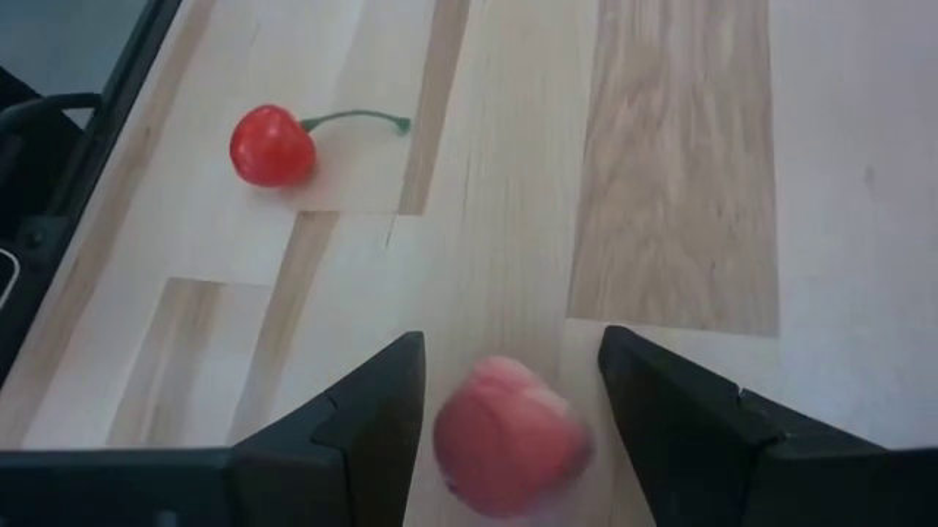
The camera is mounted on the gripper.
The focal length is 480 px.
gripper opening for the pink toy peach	2.5 centimeters.
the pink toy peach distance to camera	8.5 centimeters.
